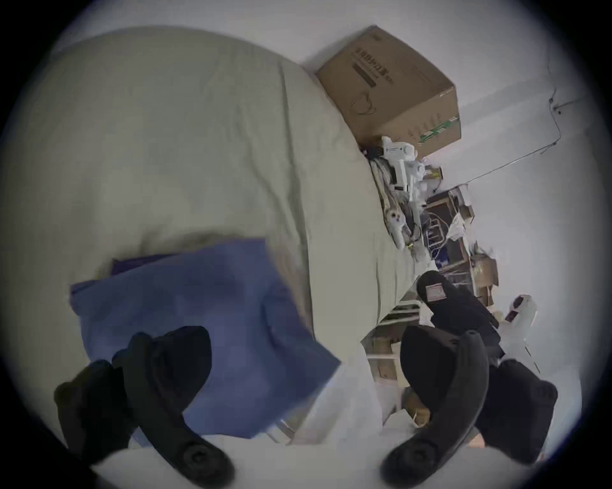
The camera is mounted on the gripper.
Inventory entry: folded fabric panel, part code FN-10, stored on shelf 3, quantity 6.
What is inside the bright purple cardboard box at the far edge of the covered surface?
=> The box is brown, and its contents aren't visible.
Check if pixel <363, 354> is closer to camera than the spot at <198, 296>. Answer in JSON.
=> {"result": false}
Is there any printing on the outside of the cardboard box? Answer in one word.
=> Yes
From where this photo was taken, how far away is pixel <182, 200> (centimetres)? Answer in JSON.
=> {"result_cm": 17.8}
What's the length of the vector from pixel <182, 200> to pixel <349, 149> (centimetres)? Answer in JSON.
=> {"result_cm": 54.9}
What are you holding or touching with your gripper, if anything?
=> The left gripper is over a blue cloth and may be touching it, but a firm grip isn't clear, and the right one appears empty.
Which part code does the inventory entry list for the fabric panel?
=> FN-10
